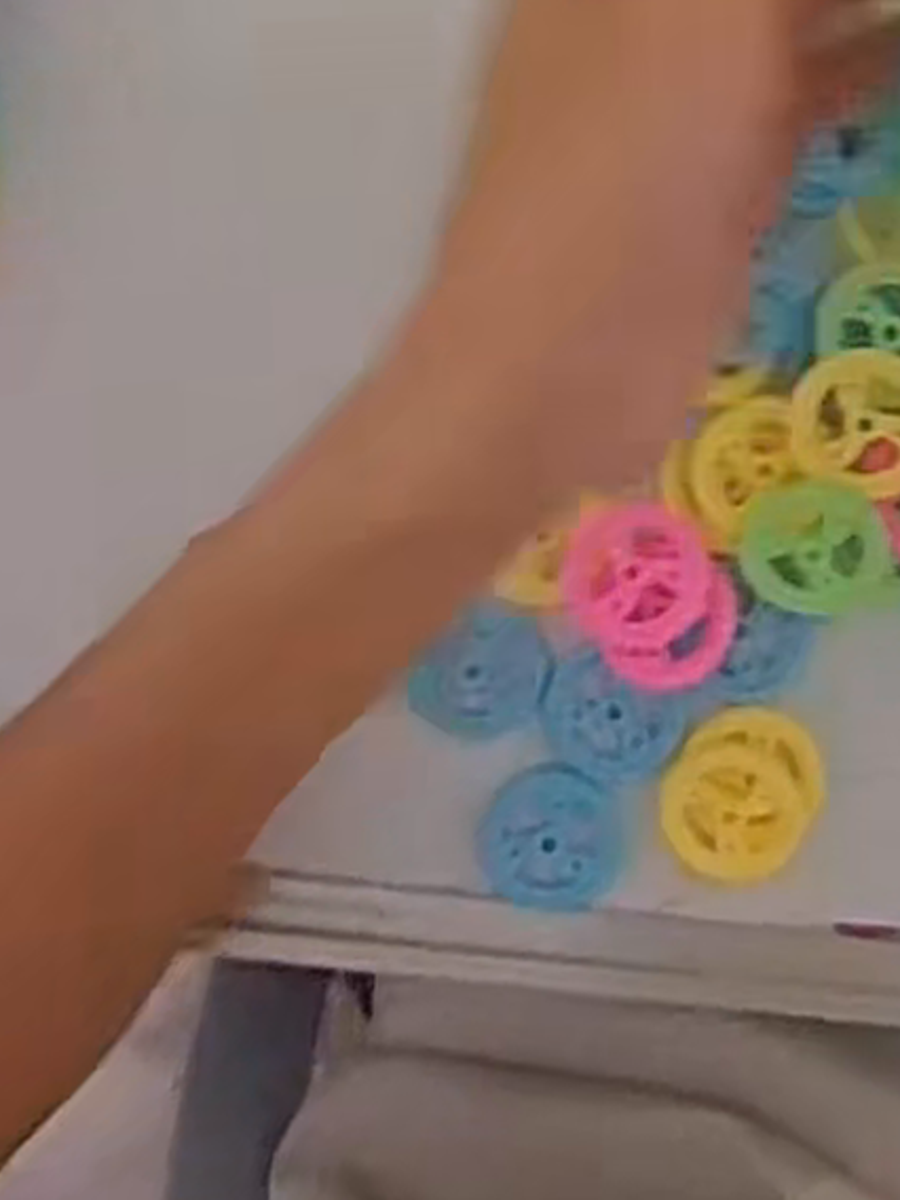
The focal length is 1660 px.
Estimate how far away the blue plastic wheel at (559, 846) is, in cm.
35.0
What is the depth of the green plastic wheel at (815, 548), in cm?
33.6
